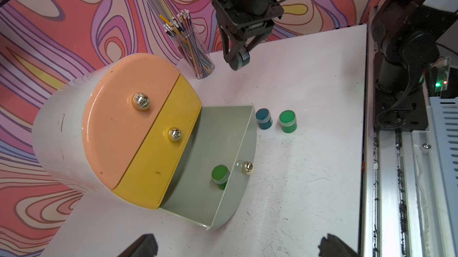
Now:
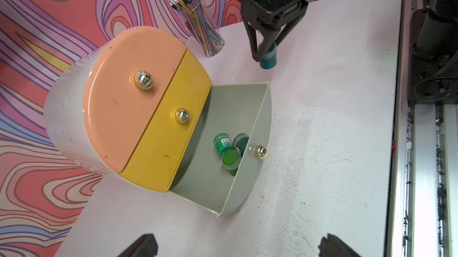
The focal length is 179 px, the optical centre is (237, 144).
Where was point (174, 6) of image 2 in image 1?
[168, 32]
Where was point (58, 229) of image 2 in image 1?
[27, 252]
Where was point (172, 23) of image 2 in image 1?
[165, 47]
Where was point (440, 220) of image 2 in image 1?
[402, 232]
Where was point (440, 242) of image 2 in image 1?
[403, 252]
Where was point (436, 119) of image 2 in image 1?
[397, 144]
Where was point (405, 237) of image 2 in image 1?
[374, 249]
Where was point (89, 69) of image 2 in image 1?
[89, 90]
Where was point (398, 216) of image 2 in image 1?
[368, 230]
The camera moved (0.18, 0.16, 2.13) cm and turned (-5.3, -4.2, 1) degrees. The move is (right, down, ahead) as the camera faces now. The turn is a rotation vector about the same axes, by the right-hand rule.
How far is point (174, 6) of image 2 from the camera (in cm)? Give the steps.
Same point in image 1: (168, 32)
Lens distortion: small, but non-square pixels can throw off triangulation
Depth by eye ≈ 50.4 cm
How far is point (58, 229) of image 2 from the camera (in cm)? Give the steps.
Same point in image 1: (27, 252)
Lens distortion: small, but non-square pixels can throw off triangulation
Depth by eye ≈ 52.1 cm
